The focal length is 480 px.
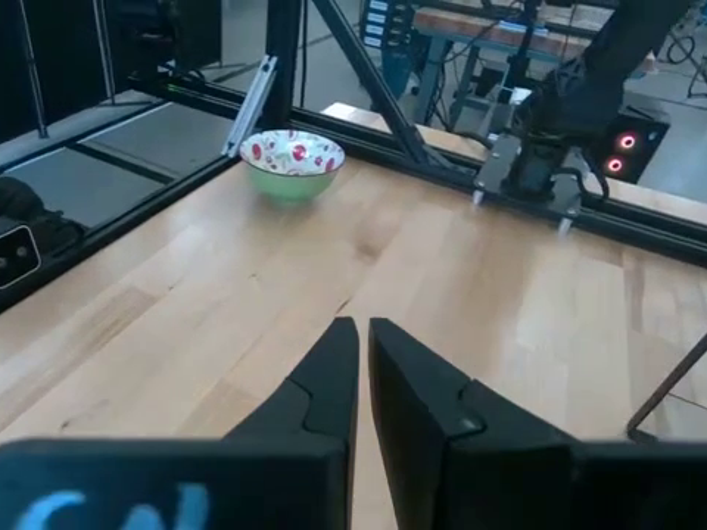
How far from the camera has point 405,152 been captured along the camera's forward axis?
2.437 feet

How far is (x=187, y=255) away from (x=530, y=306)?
0.364 metres

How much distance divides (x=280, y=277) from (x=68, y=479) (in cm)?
46.6

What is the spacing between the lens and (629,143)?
2213 mm

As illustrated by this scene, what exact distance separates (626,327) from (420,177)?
0.346 meters

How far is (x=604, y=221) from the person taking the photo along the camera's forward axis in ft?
2.167

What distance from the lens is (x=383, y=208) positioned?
655mm

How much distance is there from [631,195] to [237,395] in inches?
26.01

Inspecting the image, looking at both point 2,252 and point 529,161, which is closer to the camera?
point 2,252

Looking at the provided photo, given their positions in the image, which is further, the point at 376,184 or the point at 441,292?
the point at 376,184

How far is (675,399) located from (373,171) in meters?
0.478

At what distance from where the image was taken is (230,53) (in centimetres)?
346.6

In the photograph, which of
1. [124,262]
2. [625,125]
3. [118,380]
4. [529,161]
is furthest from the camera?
[625,125]

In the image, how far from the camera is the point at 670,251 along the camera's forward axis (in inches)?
25.34

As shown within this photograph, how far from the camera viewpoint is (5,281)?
1.250 feet

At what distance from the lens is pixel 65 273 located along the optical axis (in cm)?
43.7

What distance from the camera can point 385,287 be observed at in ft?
1.684

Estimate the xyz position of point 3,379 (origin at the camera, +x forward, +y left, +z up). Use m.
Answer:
(0.328, 0.255, -0.084)

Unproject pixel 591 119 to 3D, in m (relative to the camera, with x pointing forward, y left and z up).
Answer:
(0.533, -0.249, 0.153)

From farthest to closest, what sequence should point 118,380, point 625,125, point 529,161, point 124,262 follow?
point 625,125 > point 529,161 > point 124,262 > point 118,380

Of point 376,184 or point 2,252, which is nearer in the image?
point 2,252

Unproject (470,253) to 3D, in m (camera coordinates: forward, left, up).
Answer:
(0.592, -0.138, 0.013)

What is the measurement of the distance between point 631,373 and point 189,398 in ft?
1.266
